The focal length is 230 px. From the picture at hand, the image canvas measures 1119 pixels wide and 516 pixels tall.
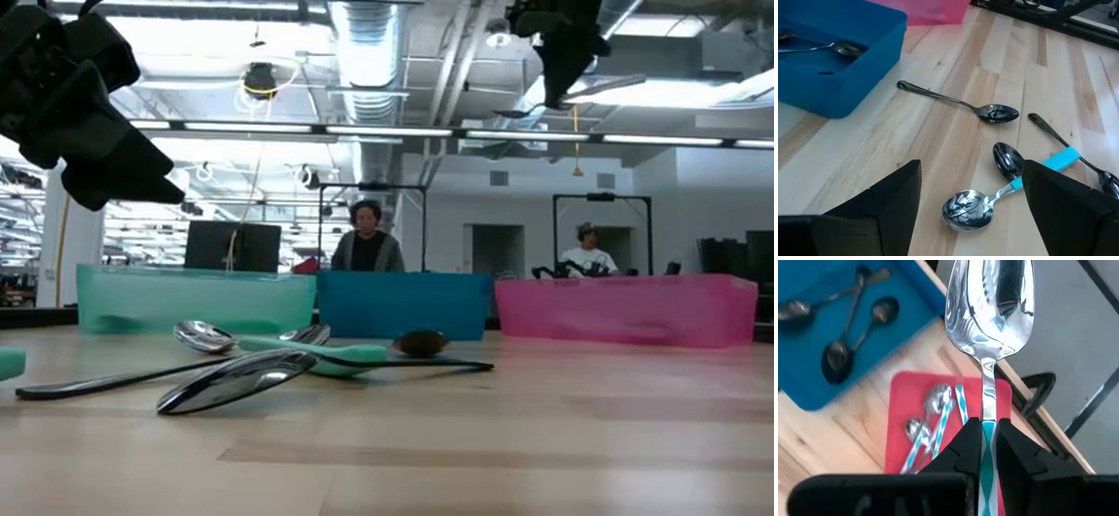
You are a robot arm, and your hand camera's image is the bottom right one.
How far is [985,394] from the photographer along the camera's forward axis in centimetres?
10.4

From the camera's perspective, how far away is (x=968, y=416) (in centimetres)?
40.9

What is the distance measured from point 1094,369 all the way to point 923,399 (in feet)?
4.797

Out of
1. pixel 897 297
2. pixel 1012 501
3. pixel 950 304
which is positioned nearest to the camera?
pixel 1012 501

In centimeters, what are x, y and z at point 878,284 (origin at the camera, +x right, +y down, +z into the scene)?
(-11.8, -17.5, 39.9)

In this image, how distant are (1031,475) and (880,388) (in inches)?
14.03

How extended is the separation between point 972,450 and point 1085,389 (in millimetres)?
1616

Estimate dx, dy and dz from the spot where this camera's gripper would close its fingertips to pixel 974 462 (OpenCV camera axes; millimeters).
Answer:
(-11, 2, -43)

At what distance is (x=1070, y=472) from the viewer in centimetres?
5.8

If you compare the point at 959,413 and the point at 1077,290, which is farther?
the point at 1077,290

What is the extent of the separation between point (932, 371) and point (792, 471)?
0.261 m

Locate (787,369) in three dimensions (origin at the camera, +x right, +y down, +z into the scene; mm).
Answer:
(-240, -27, 359)

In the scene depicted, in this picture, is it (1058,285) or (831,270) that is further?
(1058,285)

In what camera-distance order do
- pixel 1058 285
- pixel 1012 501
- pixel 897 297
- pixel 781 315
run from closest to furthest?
pixel 1012 501 → pixel 781 315 → pixel 897 297 → pixel 1058 285

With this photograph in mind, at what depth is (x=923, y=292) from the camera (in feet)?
1.300

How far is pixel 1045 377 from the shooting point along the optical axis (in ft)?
1.381

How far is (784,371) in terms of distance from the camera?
1.141ft

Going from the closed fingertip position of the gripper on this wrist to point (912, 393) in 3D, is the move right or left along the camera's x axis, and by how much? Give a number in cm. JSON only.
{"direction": "left", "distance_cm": 8.0}

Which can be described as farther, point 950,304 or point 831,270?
point 831,270

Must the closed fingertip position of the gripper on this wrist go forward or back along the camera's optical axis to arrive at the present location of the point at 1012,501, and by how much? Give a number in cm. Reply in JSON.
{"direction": "back", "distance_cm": 2.9}

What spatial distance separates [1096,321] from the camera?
4.847 ft

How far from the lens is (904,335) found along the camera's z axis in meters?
0.399

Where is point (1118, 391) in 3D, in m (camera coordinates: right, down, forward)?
(1.155, 0.022, 1.472)

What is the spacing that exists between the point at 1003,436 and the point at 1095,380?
1660mm

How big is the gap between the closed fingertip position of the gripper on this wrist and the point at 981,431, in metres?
0.017

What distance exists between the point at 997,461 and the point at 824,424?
13.80 inches

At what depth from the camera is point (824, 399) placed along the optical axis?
14.60 inches
